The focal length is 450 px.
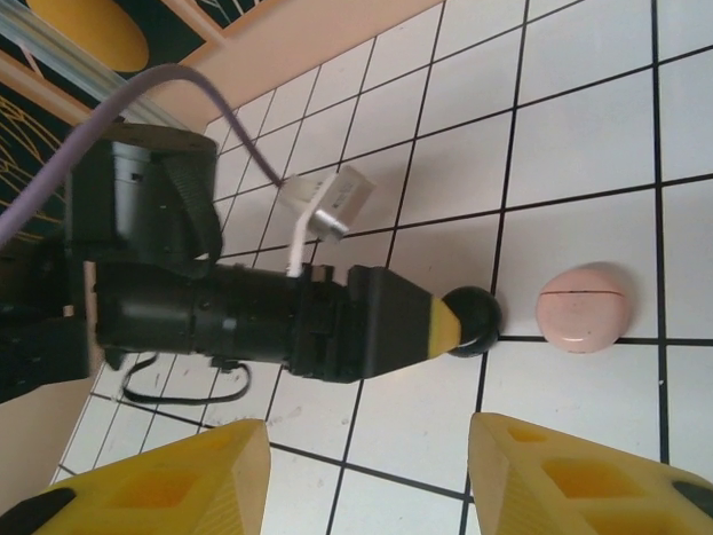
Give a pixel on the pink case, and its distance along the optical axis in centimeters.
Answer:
(581,306), 25.3 centimeters

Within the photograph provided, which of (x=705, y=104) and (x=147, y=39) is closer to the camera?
(x=705, y=104)

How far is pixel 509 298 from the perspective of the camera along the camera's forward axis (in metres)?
0.306

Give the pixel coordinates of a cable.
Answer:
[165,400]

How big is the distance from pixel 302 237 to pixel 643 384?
20.2 cm

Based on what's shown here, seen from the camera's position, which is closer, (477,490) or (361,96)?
(477,490)

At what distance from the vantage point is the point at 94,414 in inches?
24.52

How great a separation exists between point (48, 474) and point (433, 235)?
2.261 feet

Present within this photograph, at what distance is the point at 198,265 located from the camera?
0.749 ft

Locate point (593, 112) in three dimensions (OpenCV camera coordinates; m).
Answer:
(0.173, -0.113, 0.328)

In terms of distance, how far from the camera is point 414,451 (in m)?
0.300

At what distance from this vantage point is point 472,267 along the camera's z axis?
0.336 m

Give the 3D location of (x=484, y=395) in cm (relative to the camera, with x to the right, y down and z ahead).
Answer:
(8.2, 8.2, 28.7)

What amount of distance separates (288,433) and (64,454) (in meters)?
0.449

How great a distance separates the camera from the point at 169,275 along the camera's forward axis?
0.233 m

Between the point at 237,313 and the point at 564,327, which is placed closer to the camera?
the point at 237,313

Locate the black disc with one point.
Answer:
(476, 321)

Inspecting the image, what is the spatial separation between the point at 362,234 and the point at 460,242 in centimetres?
10.9

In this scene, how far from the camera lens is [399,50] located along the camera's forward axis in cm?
53.0

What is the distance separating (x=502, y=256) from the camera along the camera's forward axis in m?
0.324
